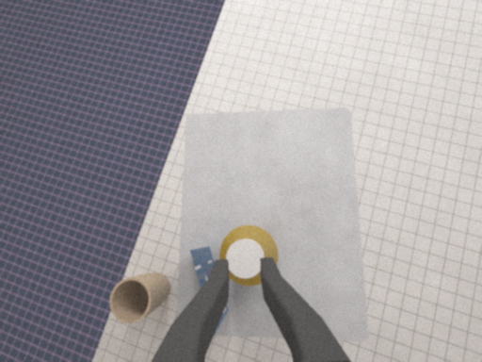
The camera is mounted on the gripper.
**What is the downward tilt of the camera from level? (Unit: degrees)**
77

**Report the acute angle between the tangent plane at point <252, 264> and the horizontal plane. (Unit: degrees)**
0

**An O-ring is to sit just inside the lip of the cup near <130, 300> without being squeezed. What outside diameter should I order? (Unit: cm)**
4.0

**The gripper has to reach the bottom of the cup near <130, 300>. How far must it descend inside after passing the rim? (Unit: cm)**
6.1

